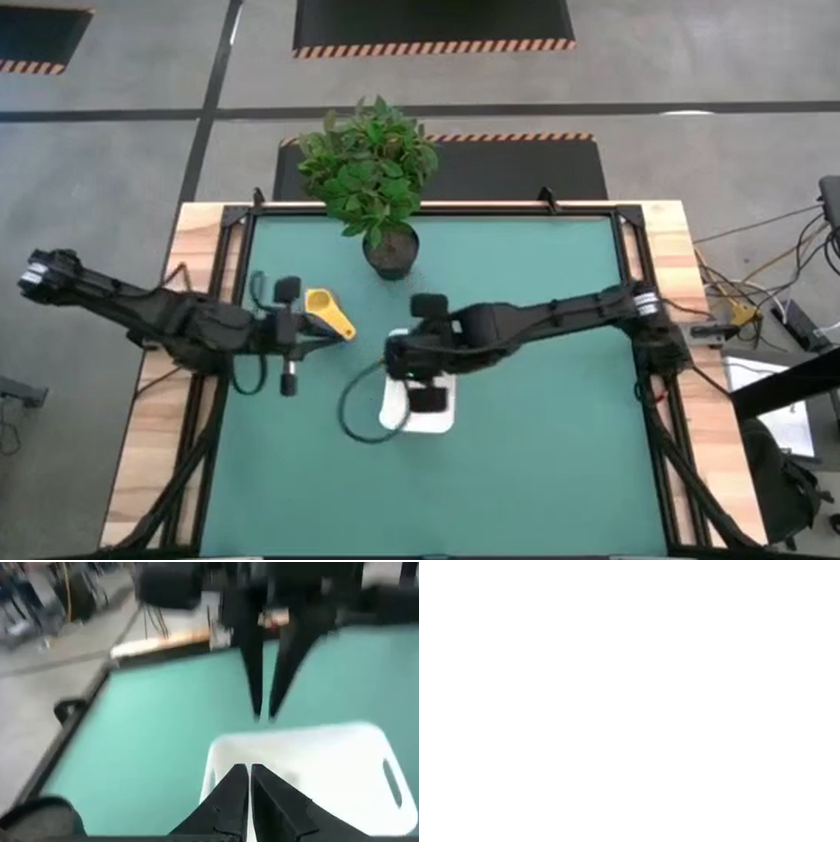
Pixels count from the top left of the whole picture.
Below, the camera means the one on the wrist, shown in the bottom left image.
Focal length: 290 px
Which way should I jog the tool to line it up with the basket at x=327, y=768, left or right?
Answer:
right
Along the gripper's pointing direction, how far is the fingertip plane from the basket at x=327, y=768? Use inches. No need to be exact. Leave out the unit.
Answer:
9
